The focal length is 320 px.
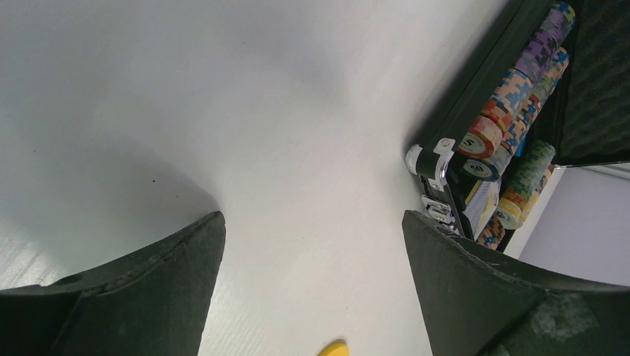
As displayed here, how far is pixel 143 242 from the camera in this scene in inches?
5.14

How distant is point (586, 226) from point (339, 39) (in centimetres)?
89.3

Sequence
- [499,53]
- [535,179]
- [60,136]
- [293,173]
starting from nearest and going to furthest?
1. [60,136]
2. [293,173]
3. [499,53]
4. [535,179]

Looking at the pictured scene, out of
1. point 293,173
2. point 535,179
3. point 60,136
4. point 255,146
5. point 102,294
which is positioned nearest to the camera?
point 102,294

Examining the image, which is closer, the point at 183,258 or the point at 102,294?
the point at 102,294

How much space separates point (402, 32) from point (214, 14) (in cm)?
12.1

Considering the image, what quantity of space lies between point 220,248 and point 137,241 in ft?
0.109

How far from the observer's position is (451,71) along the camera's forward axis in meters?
0.251

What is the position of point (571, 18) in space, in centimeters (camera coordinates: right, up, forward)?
(21.4, 13.5, 26.6)

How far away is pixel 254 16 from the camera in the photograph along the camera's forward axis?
129 millimetres

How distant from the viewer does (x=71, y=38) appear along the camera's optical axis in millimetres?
94

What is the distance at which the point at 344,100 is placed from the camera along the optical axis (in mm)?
181

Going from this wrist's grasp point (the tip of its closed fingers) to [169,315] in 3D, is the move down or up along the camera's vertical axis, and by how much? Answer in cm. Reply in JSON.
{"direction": "down", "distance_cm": 2.2}

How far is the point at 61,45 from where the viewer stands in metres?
0.093

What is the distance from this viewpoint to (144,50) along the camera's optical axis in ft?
0.353

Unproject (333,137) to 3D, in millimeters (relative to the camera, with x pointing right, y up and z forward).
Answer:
(10, 24, 186)

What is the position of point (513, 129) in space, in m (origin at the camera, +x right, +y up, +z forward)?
(0.168, 0.043, 0.270)

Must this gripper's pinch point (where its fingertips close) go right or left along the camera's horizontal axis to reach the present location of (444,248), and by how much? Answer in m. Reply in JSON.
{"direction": "right", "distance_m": 0.042}

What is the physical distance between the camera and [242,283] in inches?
6.96

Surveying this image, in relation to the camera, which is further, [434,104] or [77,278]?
[434,104]

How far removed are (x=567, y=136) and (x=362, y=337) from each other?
1.224 feet

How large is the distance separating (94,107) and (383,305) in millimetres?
298

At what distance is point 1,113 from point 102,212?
4.2cm

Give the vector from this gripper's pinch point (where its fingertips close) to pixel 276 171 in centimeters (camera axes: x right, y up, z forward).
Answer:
(-1.9, 2.2, 1.6)

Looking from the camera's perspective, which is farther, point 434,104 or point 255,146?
point 434,104

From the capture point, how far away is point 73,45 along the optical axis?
0.311 feet

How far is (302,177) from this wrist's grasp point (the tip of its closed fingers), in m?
0.036
